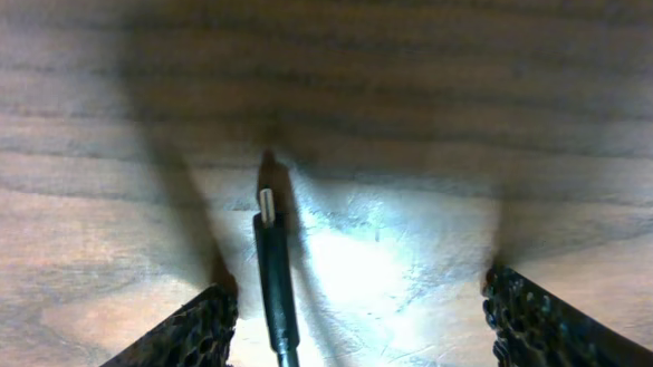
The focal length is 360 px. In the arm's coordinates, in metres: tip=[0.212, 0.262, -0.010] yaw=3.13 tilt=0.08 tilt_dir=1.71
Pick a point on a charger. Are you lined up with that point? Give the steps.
Charger: pixel (275, 280)
Going straight down, the gripper lands at: (344, 308)
Error right in the picture: about -0.014 m
Error up in the picture: about 0.021 m
Picture right, in the arm's axes = (cos(yaw), sin(yaw)) = (cos(3.13), sin(3.13)) = (-1.000, 0.012)
Picture up, in the arm's axes = (-sin(yaw), cos(yaw)) = (-0.012, -1.000)
Move = error right * picture right + error up * picture up = -0.014 * (-1.000, 0.012) + 0.021 * (-0.012, -1.000) = (0.014, -0.021) m
Target = tip + move = (0.212, 0.262) + (0.014, -0.021) = (0.226, 0.241) m
Length of the move = sqrt(0.014^2 + (-0.021)^2) = 0.025 m
Lined up (within 0.02 m)? 0.025 >= 0.02, so no
